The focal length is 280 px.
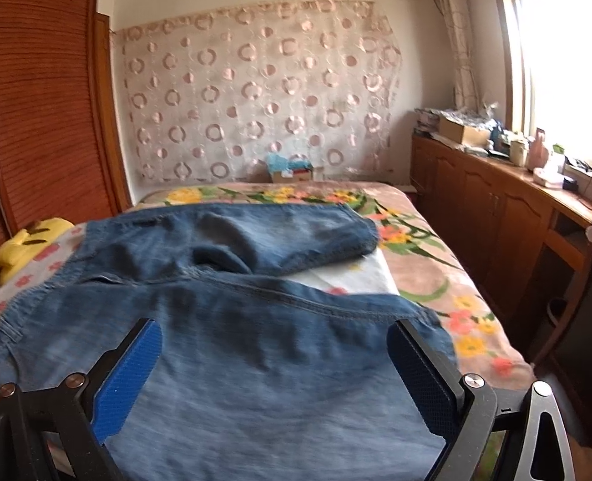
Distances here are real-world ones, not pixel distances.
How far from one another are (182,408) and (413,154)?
7.402 ft

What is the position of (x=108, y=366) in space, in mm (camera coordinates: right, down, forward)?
(-58, 39, 69)

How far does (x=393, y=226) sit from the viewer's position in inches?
38.21

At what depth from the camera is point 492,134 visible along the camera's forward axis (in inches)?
52.21

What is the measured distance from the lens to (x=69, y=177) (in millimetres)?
1014

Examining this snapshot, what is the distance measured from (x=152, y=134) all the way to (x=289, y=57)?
1283mm

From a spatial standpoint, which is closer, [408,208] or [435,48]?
[408,208]

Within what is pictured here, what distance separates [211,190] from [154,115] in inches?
47.97

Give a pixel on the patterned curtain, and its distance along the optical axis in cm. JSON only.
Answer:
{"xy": [254, 92], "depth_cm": 194.6}

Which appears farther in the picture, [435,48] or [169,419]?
[435,48]

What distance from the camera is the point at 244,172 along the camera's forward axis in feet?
7.209

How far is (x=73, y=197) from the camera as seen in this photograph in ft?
3.455

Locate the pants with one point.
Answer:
(254, 342)

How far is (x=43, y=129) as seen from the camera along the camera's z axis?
79.9cm

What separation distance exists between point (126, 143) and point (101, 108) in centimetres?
104.5

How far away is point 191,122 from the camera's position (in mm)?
2038

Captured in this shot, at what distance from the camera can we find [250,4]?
1626mm

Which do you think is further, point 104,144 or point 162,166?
point 162,166

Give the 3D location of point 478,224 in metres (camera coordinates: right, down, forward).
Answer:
(0.929, -0.085, 1.237)
